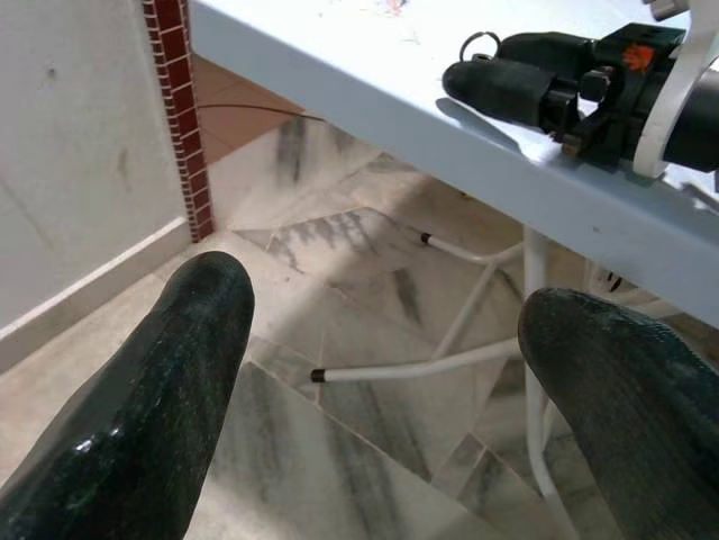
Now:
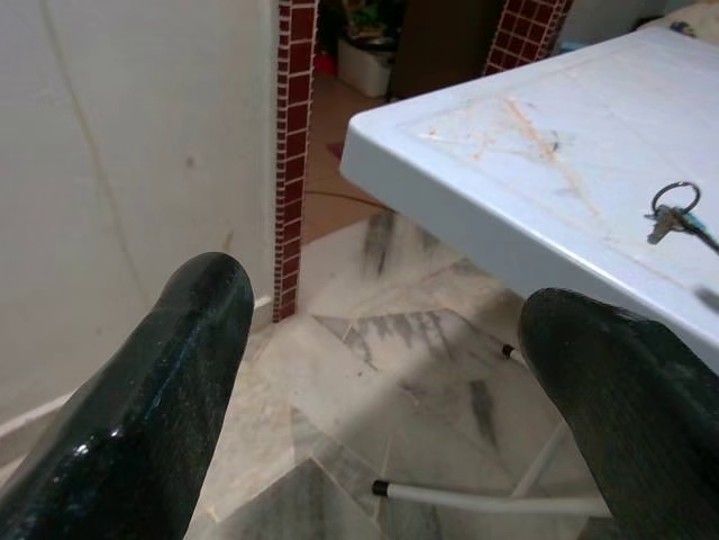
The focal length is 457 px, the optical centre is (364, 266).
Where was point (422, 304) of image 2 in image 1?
[342, 205]
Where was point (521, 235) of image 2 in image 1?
[360, 83]
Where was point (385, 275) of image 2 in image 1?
[302, 181]
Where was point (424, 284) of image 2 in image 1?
[341, 185]
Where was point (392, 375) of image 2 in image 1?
[319, 275]
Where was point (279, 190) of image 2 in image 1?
[166, 99]
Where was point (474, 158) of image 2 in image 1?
[319, 16]
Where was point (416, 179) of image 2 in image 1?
[259, 42]
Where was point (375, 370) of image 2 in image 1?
[302, 274]
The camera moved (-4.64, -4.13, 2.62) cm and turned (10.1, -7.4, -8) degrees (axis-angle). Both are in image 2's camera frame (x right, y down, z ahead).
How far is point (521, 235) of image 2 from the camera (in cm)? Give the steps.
In image 1: (360, 83)
Lens distortion: small
With the camera's turn undone = (360, 83) rotated by (-10.1, 7.4, 8) degrees = (437, 175)
Parallax in x = 437 − 521 = -84 px
Pixels from centre = 437 − 364 = 73 px
Depth = (focal length × move right − pixels from centre × move ahead) / parallax = (457 × (-4.64) − 73 × 2.62) / (-84) = (-2120.48 − 191.26) / (-84) = -2311.74 / (-84) = 27.5 cm
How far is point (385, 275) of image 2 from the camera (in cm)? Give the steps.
In image 1: (302, 181)
Lens distortion: small
With the camera's turn undone = (302, 181) rotated by (-10.1, 7.4, 8) degrees = (368, 259)
Parallax in x = 368 − 385 = -17 px
Pixels from centre = 368 − 364 = 4 px
Depth = (focal length × move right − pixels from centre × move ahead) / parallax = (457 × (-4.64) − 4 × 2.62) / (-17) = (-2120.48 − 10.48) / (-17) = -2130.96 / (-17) = 125.4 cm
